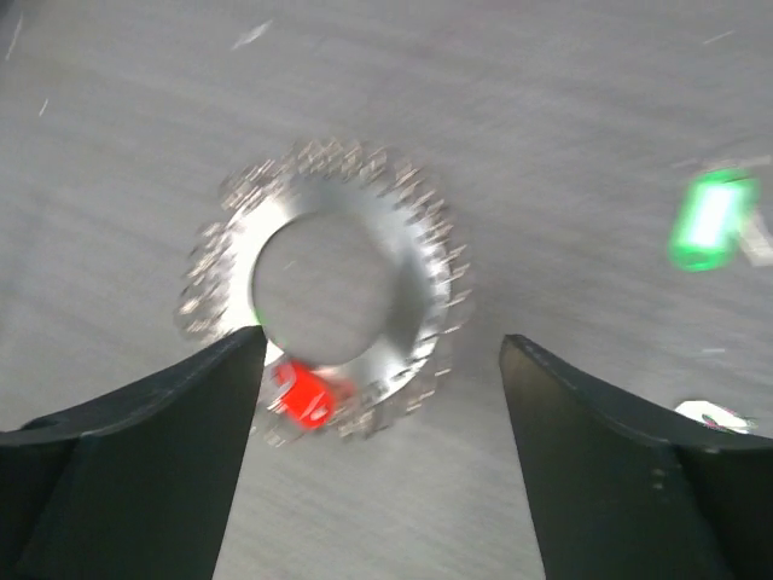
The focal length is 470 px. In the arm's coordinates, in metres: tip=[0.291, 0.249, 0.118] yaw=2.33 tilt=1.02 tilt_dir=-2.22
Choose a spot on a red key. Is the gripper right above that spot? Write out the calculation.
Red key: at (307, 399)
Where the gripper would land: (430, 348)
Gap right in the picture ≈ -0.059 m
Gap up in the picture ≈ -0.026 m
Picture right, in the arm's axes = (cos(yaw), sin(yaw)) = (cos(2.33), sin(2.33)) = (-0.688, 0.725)
Picture up, in the arm's axes = (-sin(yaw), cos(yaw)) = (-0.725, -0.688)
Move = gap right × picture right + gap up × picture up = -0.059 × (-0.688, 0.725) + (-0.026) × (-0.725, -0.688) = (0.059, -0.025) m
Target = tip + move = (0.291, 0.249) + (0.059, -0.025) = (0.350, 0.224) m
Length of the move = √(0.059² + (-0.025)²) = 0.064 m
Lined up (within 0.02 m)? 0.064 ≥ 0.02, so no
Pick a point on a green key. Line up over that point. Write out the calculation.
Green key: at (722, 196)
Where the gripper would land: (430, 348)
Gap right in the picture ≈ 0.139 m
Gap up in the picture ≈ 0.071 m
Picture right, in the arm's axes = (cos(yaw), sin(yaw)) = (cos(2.33), sin(2.33)) = (-0.688, 0.725)
Picture up, in the arm's axes = (-sin(yaw), cos(yaw)) = (-0.725, -0.688)
Move = gap right × picture right + gap up × picture up = 0.139 × (-0.688, 0.725) + 0.071 × (-0.725, -0.688) = (-0.147, 0.052) m
Target = tip + move = (0.291, 0.249) + (-0.147, 0.052) = (0.144, 0.301) m
Length of the move = √((-0.147)² + 0.052²) = 0.156 m
Lined up before the move (within 0.02 m)? 0.156 ≥ 0.02, so no
